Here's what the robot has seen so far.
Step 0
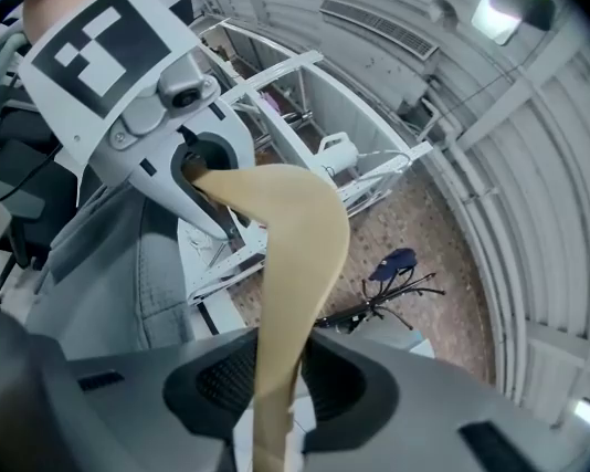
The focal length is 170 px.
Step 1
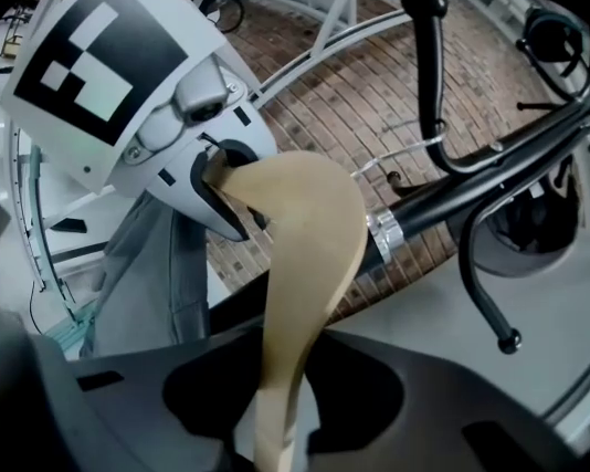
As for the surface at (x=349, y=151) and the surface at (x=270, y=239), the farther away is the surface at (x=270, y=239).
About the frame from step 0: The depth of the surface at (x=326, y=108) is 1052 millimeters.
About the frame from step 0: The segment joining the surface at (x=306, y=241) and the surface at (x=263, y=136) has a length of 1641 millimeters.
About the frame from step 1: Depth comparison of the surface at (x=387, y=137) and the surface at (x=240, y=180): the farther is the surface at (x=387, y=137).
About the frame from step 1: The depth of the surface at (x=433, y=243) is 506 millimeters.
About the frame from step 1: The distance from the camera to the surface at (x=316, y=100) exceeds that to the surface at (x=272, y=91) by 68 millimeters.
